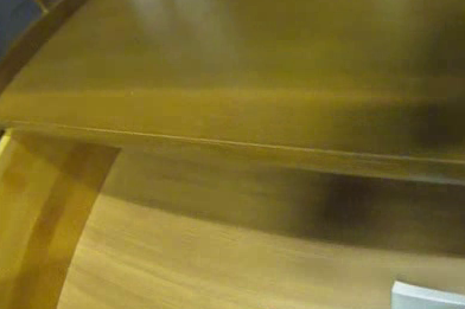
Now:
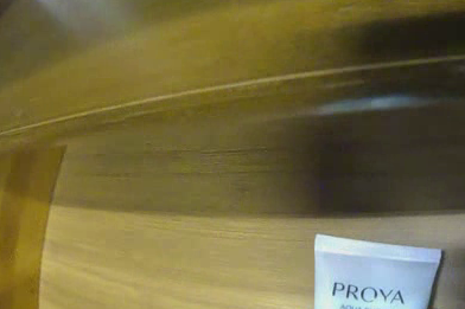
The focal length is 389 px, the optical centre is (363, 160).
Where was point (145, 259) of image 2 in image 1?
[198, 263]
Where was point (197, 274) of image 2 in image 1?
[252, 282]
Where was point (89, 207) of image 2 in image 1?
[143, 204]
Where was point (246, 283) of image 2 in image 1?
[299, 296]
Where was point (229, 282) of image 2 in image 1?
[283, 293]
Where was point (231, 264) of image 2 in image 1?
[288, 278]
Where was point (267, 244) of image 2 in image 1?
[325, 265]
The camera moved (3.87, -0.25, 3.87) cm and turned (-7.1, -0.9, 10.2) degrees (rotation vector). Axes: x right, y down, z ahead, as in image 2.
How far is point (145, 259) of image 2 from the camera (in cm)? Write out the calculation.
In image 1: (198, 263)
Lens distortion: too large to triangulate
Depth by eye ≈ 19.3 cm
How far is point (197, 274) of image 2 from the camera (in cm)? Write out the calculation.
In image 1: (252, 282)
Lens distortion: too large to triangulate
Depth by eye ≈ 18.3 cm
